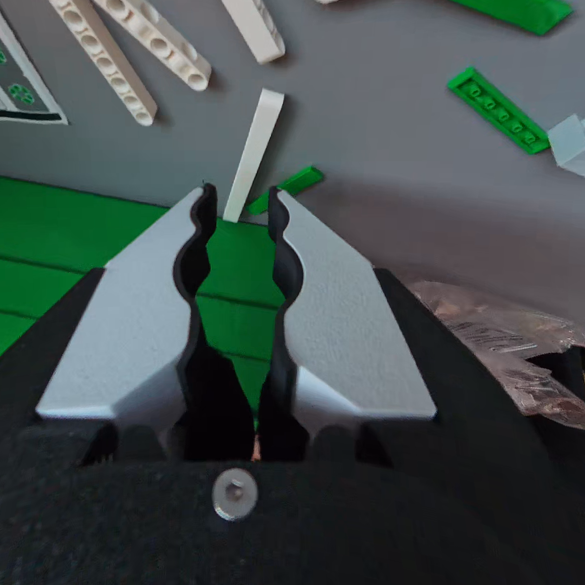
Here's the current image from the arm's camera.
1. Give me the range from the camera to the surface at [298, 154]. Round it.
The surface at [298, 154] lies at roughly 0.16 m from the camera.
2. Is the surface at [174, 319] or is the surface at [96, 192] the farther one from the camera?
Depth comparison of the surface at [174, 319] and the surface at [96, 192]: the farther is the surface at [96, 192].
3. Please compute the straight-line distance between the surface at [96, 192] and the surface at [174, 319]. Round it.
The distance separating the surface at [96, 192] and the surface at [174, 319] is roughly 0.16 m.
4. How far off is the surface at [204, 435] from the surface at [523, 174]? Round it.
The estimated distance from the surface at [204, 435] to the surface at [523, 174] is 0.16 m.
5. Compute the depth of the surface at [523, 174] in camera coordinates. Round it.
The distance from the camera to the surface at [523, 174] is 0.16 m.
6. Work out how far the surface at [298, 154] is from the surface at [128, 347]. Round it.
The distance of the surface at [298, 154] from the surface at [128, 347] is about 0.12 m.
